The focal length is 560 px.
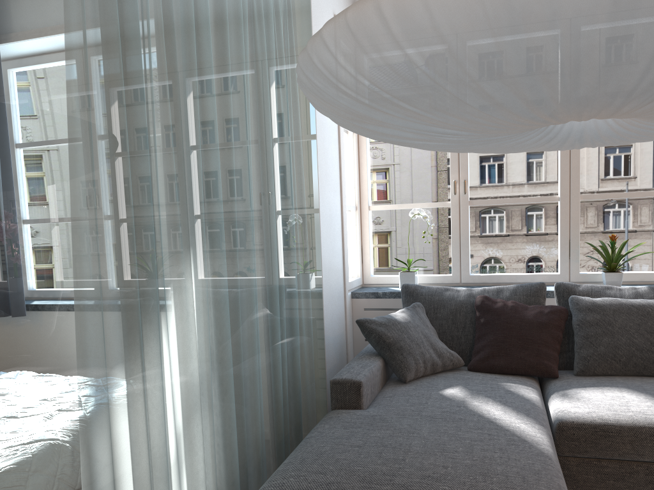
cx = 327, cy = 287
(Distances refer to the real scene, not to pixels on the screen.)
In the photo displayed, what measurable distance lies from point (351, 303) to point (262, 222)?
1529 mm

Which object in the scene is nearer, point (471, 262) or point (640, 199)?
point (640, 199)

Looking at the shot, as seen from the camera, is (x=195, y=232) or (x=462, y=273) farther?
(x=462, y=273)

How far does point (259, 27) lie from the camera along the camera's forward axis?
2.36 metres

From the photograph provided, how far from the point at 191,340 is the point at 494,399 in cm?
143

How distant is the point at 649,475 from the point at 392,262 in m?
60.0

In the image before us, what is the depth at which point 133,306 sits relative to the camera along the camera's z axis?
5.02 ft

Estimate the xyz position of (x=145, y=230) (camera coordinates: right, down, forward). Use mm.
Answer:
(-508, -160, 1586)

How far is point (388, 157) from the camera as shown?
61.1m

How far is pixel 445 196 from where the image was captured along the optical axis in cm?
5883

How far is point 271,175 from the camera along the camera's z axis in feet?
8.10

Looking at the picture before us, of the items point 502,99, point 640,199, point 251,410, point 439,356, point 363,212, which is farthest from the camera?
point 640,199

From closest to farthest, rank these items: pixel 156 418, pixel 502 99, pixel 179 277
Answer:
pixel 502 99
pixel 156 418
pixel 179 277

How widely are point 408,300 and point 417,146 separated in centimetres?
181

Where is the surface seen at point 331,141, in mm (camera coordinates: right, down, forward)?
(25, -864, 3349)

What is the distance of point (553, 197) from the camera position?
3653mm

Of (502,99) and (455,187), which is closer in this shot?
(502,99)

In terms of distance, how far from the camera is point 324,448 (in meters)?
2.05

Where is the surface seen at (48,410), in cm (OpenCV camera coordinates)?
(-61, 27, 124)

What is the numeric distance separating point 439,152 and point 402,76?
60.3 m

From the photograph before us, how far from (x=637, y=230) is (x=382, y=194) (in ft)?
81.7

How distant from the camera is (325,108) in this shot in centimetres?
147

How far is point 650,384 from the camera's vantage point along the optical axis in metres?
2.66
